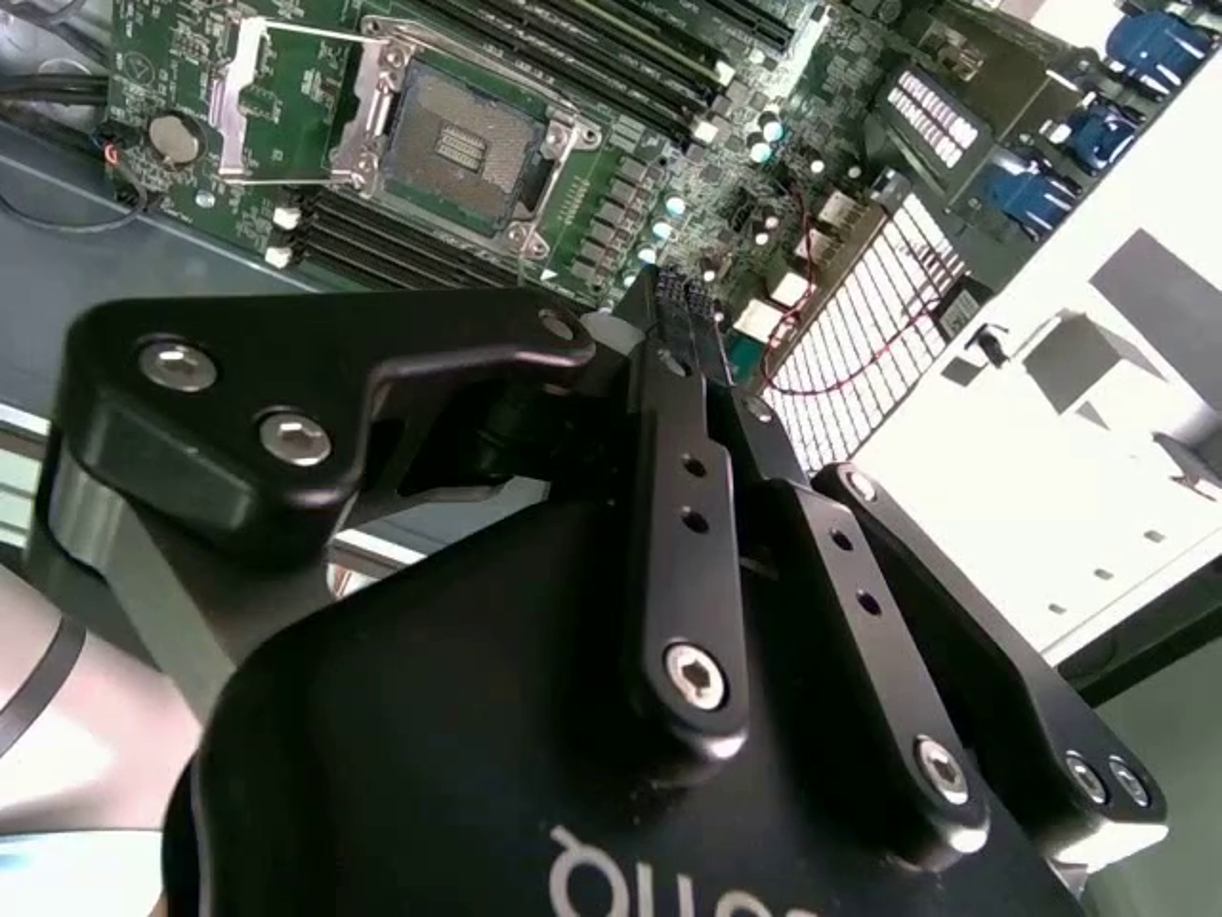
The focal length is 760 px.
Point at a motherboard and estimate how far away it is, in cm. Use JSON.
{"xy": [375, 144], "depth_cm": 31.9}
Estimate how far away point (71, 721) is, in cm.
38.7
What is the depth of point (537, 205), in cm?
33.5
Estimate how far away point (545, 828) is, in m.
0.06
